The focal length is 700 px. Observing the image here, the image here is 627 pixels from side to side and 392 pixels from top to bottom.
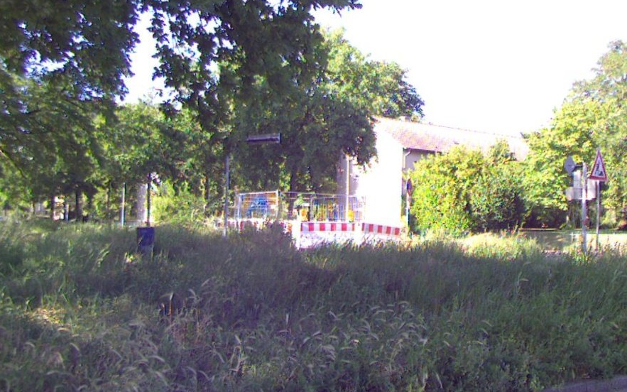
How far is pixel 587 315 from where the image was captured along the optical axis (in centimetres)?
713

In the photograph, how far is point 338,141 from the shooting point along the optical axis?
31715mm

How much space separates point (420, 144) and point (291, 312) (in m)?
53.3

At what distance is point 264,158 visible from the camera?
109 feet

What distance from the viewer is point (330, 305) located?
726 centimetres

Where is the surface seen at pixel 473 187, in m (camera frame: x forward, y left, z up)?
(47.42, -10.91, 0.52)

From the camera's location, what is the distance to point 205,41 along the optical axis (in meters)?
7.99

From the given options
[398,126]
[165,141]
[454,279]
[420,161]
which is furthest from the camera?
[398,126]

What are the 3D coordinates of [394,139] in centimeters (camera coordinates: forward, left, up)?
(5872, -685, 458)

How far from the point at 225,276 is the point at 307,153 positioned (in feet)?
78.6

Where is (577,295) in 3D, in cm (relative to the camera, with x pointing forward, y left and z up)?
(730, -278, -100)

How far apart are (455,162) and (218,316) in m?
43.8

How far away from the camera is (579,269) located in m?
8.00

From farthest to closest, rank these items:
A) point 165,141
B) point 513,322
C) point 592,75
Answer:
point 592,75 > point 165,141 > point 513,322

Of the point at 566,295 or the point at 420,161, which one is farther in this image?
the point at 420,161

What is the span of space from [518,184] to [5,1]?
4048 cm

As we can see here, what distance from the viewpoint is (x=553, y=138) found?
4027 cm

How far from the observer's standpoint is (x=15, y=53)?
7747 millimetres

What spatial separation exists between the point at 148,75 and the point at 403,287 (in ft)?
12.5

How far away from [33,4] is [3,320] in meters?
2.54

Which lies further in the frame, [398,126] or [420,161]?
[398,126]

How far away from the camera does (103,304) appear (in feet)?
23.1

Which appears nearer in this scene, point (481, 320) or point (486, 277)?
point (481, 320)
